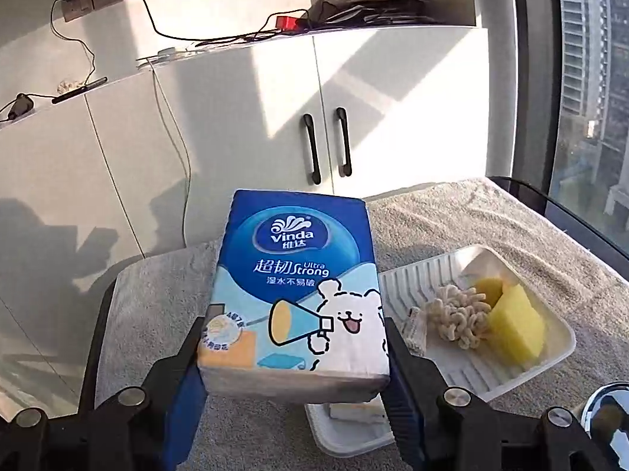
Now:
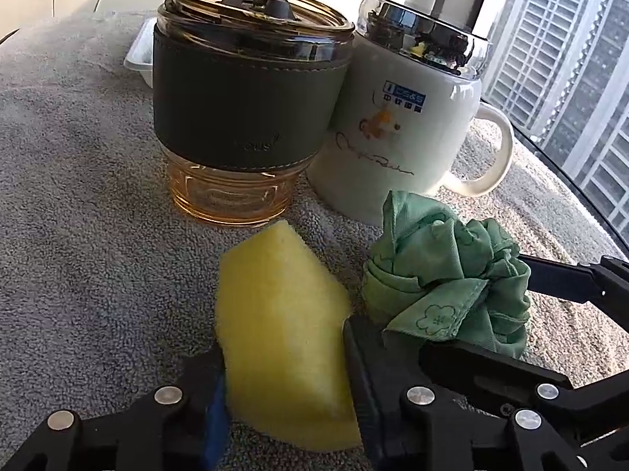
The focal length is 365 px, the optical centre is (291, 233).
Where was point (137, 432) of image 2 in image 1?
on the gripper
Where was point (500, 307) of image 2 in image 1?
out of view
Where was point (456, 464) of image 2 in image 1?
on the gripper
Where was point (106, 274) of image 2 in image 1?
out of view
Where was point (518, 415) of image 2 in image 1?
on the gripper
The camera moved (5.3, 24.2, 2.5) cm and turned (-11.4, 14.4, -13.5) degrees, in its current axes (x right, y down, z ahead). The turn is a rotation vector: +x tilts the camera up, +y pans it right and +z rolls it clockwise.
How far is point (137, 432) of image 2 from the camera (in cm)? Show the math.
Same point in image 1: it moves with the camera, so can't triangulate
Depth: about 6.3 cm
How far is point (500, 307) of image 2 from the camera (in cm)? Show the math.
Same point in image 1: out of view, so can't triangulate
Depth: about 12.4 cm
